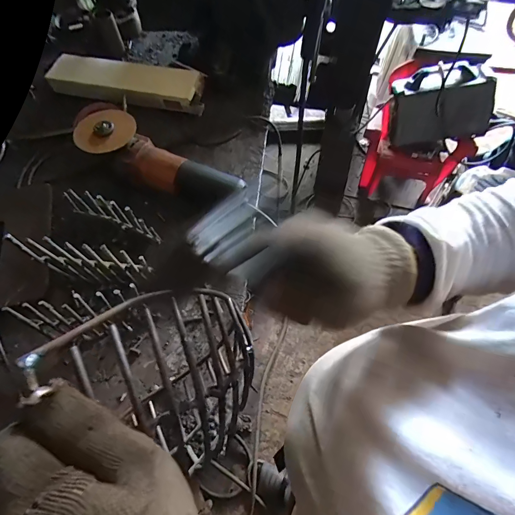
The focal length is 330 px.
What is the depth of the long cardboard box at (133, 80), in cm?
64.4
